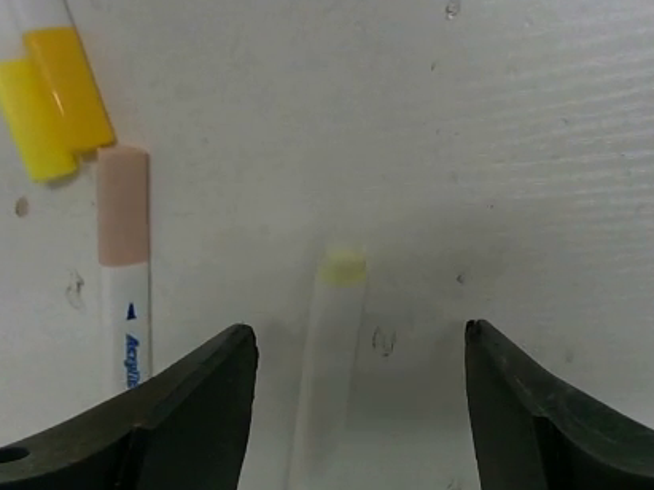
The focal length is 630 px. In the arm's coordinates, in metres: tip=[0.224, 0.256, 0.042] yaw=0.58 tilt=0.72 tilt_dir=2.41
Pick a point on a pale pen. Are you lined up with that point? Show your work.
Pale pen: at (319, 395)
Where the gripper would land if it went straight down: (373, 318)
Gap right in the picture ~ -0.015 m
Gap up in the picture ~ -0.023 m
Picture right, in the arm's axes = (cos(yaw), sin(yaw)) = (cos(0.58), sin(0.58)) = (0.836, 0.548)
Picture up, in the arm's axes = (-sin(yaw), cos(yaw)) = (-0.548, 0.836)
Move = gap right * picture right + gap up * picture up = -0.015 * (0.836, 0.548) + (-0.023) * (-0.548, 0.836) = (0.000, -0.027) m
New position = tip + move = (0.224, 0.256) + (0.000, -0.027) = (0.224, 0.229) m
Length of the move = sqrt(0.000**2 + (-0.027)**2) = 0.027 m
Lined up (within 0.02 m)? 0.027 >= 0.02, so no
